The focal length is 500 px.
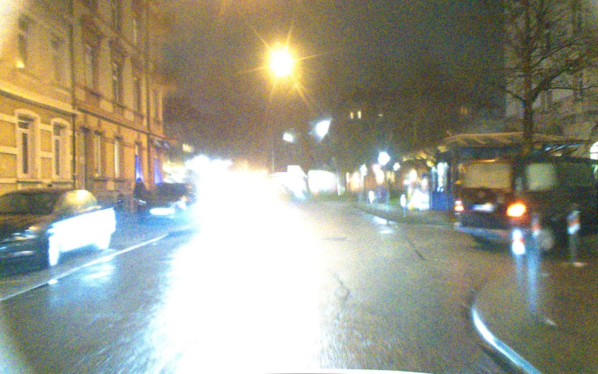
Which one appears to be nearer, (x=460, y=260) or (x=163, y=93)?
(x=460, y=260)

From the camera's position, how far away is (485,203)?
10.7m

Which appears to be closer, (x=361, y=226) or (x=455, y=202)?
(x=455, y=202)

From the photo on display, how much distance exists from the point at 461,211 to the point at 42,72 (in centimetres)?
1547

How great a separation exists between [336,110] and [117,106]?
78.6ft

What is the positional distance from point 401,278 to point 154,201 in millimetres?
13627

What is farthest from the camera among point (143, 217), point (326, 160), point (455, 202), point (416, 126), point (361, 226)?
point (326, 160)

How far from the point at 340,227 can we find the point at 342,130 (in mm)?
31621

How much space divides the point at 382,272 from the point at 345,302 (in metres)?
2.03

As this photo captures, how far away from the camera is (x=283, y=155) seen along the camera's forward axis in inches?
1837

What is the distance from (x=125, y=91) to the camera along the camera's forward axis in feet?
89.3

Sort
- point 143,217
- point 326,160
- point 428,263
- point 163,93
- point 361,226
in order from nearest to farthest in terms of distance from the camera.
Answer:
point 428,263 < point 361,226 < point 143,217 < point 163,93 < point 326,160

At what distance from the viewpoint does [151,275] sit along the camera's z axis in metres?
8.54

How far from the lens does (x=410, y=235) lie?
44.5 feet

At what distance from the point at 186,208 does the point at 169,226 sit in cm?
95

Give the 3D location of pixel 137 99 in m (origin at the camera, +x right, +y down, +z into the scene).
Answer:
(-9.86, -4.77, 29.81)

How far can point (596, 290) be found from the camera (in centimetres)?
659

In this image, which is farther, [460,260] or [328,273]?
[460,260]

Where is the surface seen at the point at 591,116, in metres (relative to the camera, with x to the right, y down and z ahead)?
(15.54, -3.47, 27.15)

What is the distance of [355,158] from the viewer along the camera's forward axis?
3786 cm

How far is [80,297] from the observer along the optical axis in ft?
23.1

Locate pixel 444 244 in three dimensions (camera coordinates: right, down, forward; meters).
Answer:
(3.28, 1.34, 11.75)

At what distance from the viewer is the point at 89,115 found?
73.1ft
